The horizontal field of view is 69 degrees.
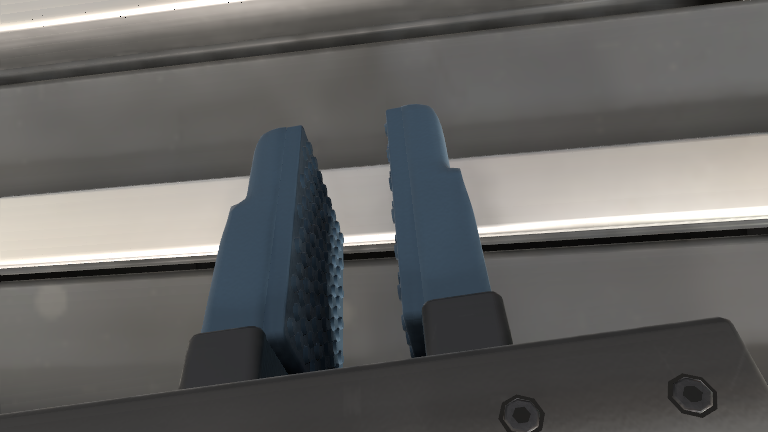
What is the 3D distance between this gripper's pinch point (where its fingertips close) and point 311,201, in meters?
0.022

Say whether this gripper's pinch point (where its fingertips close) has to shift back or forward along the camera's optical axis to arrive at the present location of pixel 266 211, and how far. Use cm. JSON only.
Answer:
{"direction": "back", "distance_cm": 3.1}

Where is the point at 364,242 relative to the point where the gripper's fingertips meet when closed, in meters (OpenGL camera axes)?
(-0.001, -0.017, -0.045)

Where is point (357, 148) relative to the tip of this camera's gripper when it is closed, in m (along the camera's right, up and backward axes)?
(-0.005, 0.017, -0.080)

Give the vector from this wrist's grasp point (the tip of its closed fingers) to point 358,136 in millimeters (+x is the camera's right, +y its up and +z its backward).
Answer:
(-4, 22, -80)

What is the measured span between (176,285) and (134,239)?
0.038 metres

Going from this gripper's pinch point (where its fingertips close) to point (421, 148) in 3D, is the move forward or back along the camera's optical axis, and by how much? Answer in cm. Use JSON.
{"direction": "back", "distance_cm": 2.7}

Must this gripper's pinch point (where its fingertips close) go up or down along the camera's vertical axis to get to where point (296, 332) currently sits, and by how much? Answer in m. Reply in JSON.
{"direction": "down", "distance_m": 0.026}

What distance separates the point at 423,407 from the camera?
0.207 ft

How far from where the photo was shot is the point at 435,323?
0.076m

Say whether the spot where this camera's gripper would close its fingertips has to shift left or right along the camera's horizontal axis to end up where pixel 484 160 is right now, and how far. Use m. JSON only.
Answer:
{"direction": "right", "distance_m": 0.036}

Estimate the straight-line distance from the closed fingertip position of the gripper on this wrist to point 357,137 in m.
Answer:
0.083

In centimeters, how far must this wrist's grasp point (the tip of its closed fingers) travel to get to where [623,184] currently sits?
8.2

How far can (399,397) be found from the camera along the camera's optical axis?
0.211 feet

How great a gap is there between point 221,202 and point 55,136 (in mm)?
99

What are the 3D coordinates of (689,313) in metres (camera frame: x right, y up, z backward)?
(0.104, -0.033, -0.191)

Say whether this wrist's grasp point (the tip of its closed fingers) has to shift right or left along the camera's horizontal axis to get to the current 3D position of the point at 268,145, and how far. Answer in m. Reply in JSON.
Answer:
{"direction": "left", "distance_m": 0.018}

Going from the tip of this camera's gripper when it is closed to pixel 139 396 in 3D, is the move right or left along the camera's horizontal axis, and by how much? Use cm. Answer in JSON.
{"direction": "left", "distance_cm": 2.6}

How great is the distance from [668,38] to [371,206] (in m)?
0.122

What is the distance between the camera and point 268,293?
0.088 m
